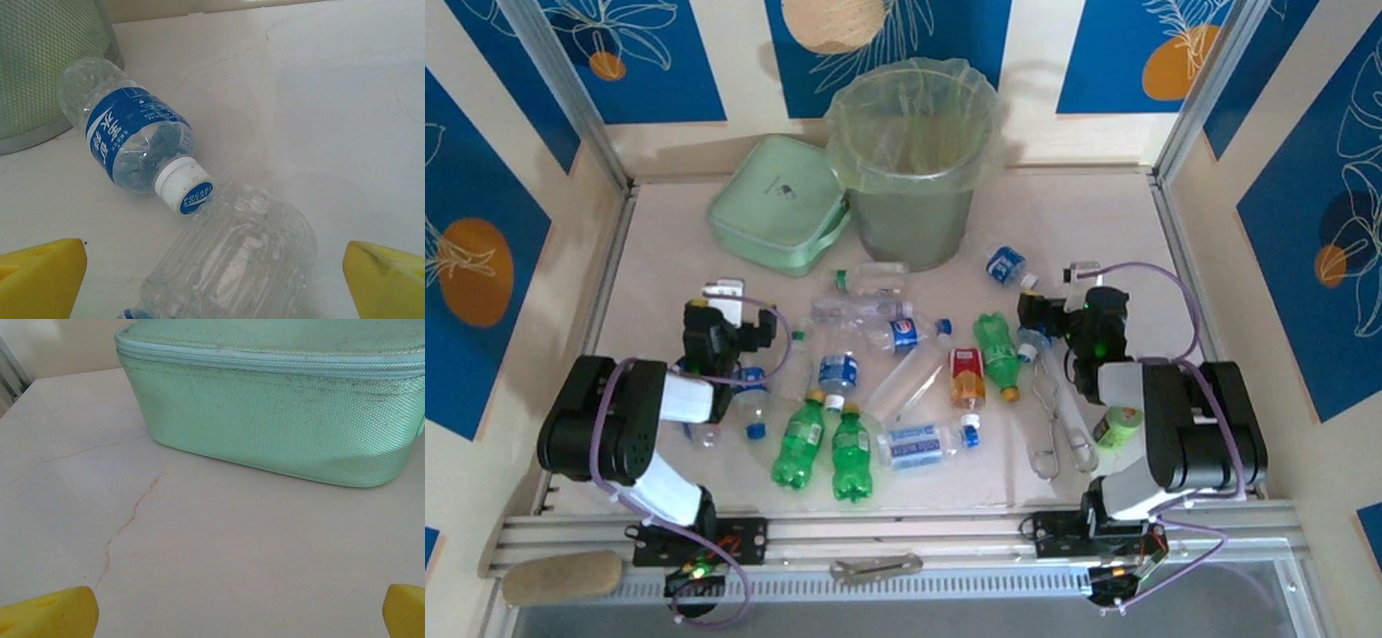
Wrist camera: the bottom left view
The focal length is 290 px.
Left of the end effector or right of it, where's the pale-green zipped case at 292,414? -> right
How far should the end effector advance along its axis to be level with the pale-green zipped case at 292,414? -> 10.7 centimeters
